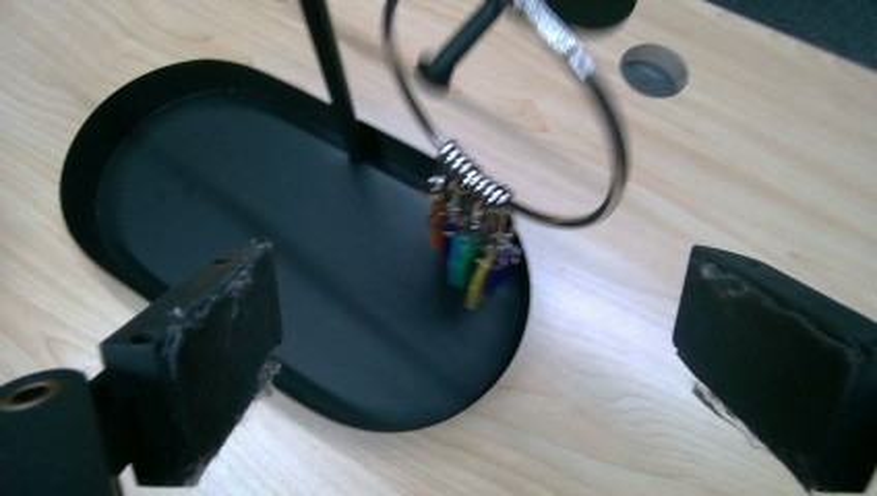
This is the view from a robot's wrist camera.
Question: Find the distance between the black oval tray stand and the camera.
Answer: I'd estimate 30.0 cm.

